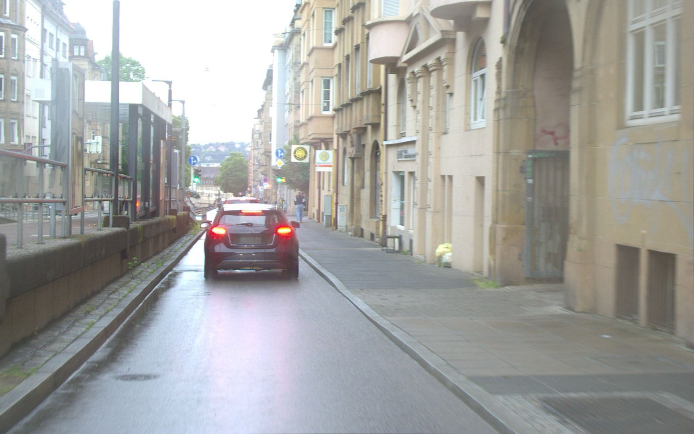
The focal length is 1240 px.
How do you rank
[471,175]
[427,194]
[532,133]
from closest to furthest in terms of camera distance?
1. [532,133]
2. [471,175]
3. [427,194]

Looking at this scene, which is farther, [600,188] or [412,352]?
[600,188]

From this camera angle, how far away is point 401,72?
114ft

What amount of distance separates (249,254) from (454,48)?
7.01 meters

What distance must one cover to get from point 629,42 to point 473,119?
32.9 ft

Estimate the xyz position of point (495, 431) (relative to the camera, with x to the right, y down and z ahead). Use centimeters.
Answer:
(99, 143, 814)

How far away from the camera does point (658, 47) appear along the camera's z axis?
13.8 m

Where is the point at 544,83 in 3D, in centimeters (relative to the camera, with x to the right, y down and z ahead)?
(321, -207, 1993)

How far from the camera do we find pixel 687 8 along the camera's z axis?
13161mm

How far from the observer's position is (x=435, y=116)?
29352mm

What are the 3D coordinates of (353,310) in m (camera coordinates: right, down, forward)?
(0.13, 1.39, 17.84)

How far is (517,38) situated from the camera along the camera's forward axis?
19996 millimetres

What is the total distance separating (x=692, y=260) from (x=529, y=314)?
4312 mm

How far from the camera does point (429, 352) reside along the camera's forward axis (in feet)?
40.2

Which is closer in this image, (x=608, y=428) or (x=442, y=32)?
(x=608, y=428)

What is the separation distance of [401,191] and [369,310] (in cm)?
1878

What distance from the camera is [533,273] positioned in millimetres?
19924

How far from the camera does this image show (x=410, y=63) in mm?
32546

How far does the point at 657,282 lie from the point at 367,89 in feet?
104

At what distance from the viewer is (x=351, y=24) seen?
52503 mm

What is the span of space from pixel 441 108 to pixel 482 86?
311cm

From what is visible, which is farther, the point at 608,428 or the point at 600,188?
the point at 600,188

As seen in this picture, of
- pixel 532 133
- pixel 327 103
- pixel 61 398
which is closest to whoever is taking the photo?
pixel 61 398
